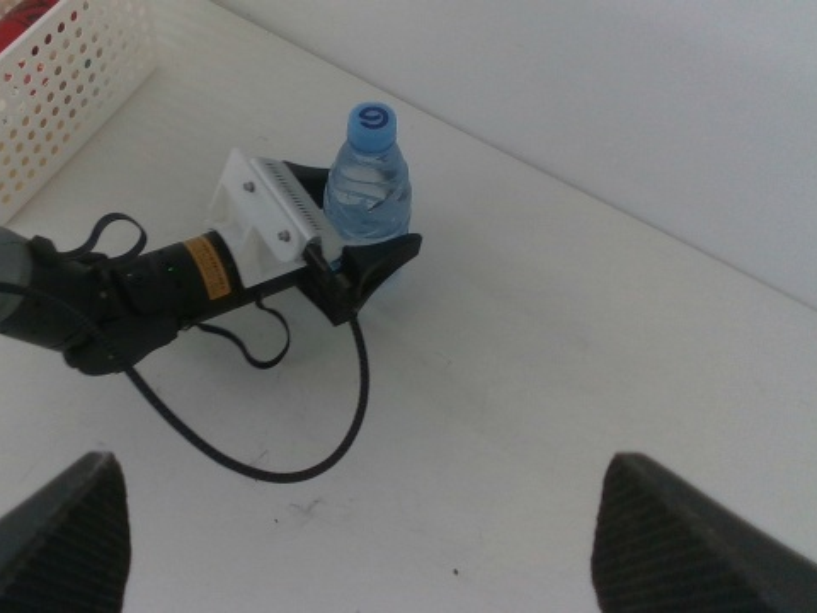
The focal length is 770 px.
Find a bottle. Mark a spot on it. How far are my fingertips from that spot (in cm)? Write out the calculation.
Where the fingertips would meet: at (362, 510), depth ≈ 11.9 cm
Bottle: at (368, 184), depth ≈ 52.5 cm
Forward = object depth - fingertip depth = 52.5 - 11.9 = 40.6 cm
Right of the fingertips ≈ 2.7 cm
Down from the fingertips ≈ -11.4 cm
Distance = √(forward² + right² + down²) = √(40.6² + 2.7² + (-11.4)²) = 42.3 cm
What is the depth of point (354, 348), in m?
0.61
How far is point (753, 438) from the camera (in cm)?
56.9
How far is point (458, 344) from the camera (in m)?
0.61
